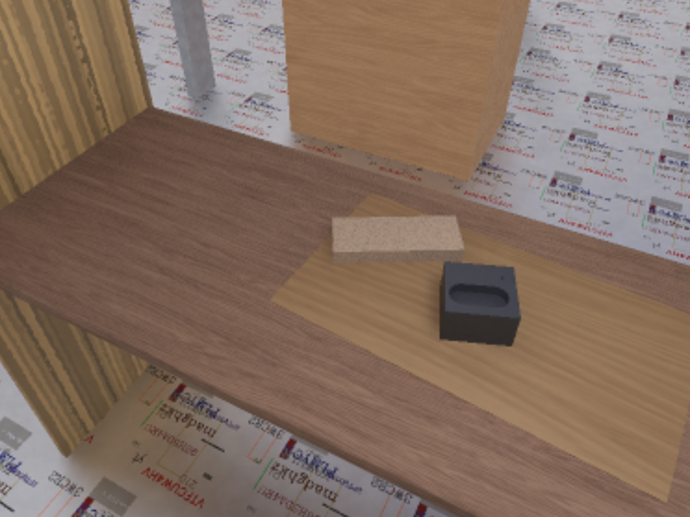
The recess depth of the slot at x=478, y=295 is 17 millimetres.
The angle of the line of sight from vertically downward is 45 degrees.
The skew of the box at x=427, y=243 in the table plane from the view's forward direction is 88 degrees.
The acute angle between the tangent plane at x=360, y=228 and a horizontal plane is 0 degrees.
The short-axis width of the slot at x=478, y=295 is 43 millimetres.
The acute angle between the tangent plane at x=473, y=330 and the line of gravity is 0 degrees.
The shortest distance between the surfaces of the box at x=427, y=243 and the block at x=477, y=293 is 66 millimetres.
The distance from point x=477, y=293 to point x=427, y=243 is 149 millimetres.
